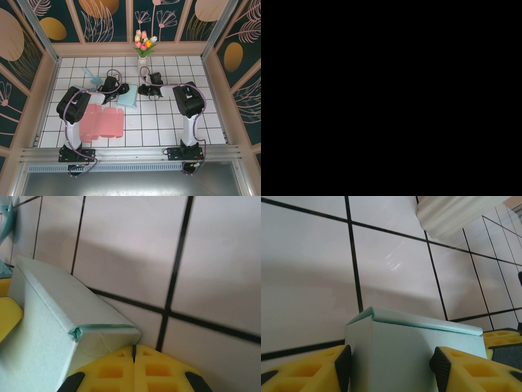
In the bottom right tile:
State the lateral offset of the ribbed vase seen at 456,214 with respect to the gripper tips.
right by 2.7in
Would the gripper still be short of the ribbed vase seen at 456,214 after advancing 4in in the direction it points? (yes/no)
yes
